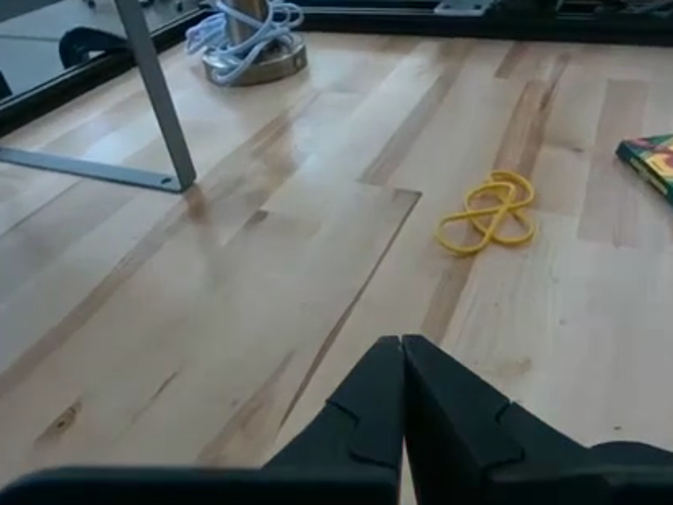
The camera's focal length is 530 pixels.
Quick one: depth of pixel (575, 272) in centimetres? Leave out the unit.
24.4
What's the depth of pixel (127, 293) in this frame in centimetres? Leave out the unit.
27.0
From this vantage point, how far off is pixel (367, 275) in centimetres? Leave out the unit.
25.9
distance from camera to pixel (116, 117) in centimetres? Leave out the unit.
45.5
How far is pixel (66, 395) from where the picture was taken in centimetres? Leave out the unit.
22.1
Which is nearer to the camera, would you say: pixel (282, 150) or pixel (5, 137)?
pixel (282, 150)
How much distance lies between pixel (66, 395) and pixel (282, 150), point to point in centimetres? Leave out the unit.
21.4
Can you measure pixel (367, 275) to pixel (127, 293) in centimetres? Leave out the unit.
12.1
